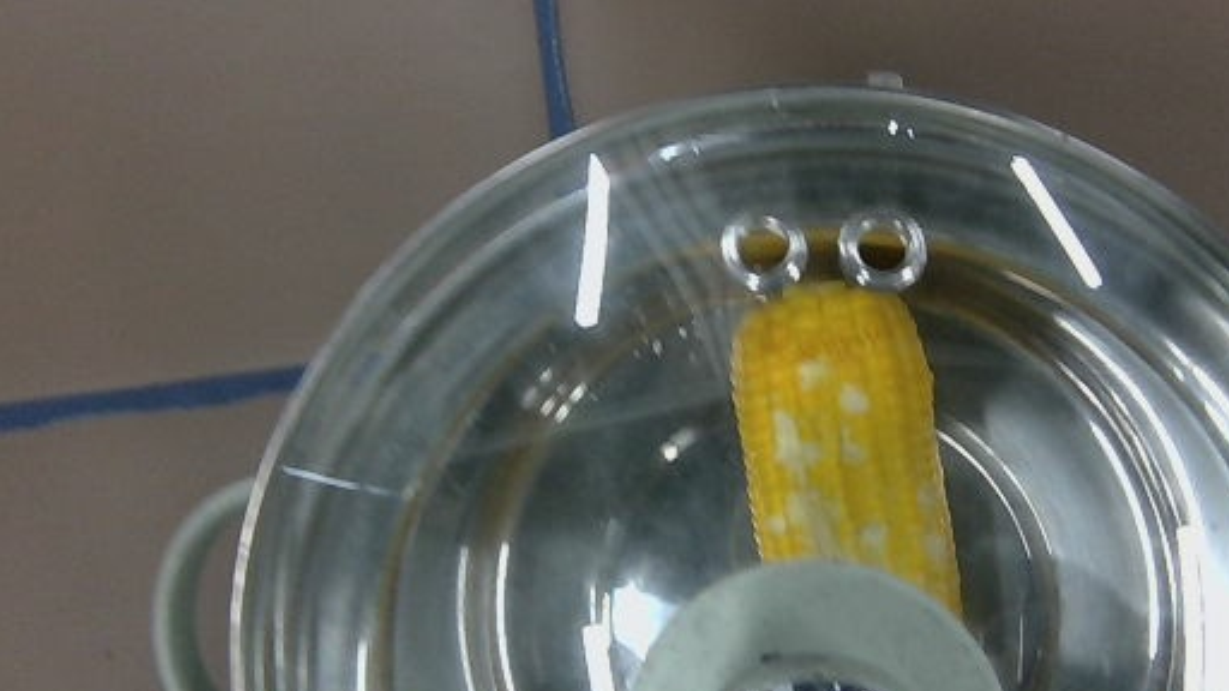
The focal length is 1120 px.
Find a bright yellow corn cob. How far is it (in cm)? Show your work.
Pixel: (829, 368)
Edges: (746, 468), (936, 441)
Apparent size = √((936 − 746)² + (468 − 441)²) = 192 px
Real size ≈ 4.8 cm
Depth = focal length × real size / apparent size = 1120 × 4.8 / 192 = 28.0 cm
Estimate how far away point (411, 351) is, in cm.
24.2
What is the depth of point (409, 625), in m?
0.262
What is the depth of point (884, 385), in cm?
27.1
